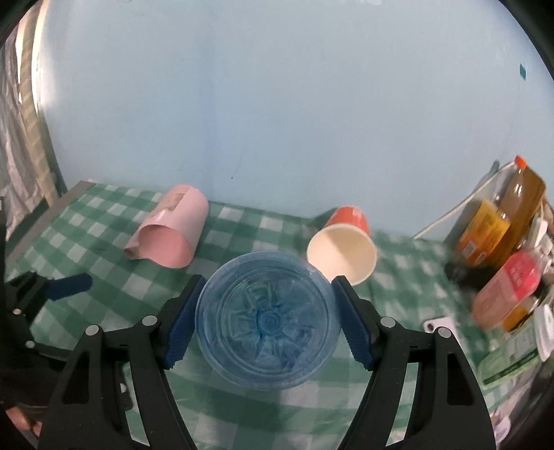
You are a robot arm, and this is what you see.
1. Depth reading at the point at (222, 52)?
8.6 in
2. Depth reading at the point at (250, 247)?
11.7 in
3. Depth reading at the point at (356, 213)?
11.3 in
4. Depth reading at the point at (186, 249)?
10.2 in
